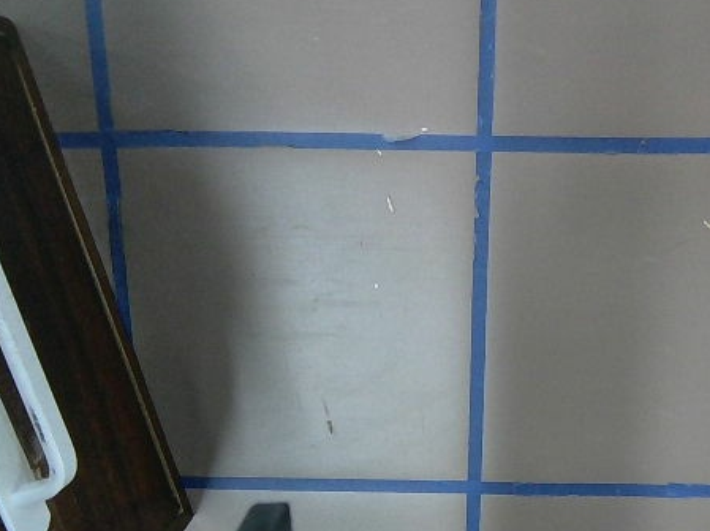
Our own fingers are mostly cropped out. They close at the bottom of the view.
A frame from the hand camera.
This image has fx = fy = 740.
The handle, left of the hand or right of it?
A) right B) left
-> B
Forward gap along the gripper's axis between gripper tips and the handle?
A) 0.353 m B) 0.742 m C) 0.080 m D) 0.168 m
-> D
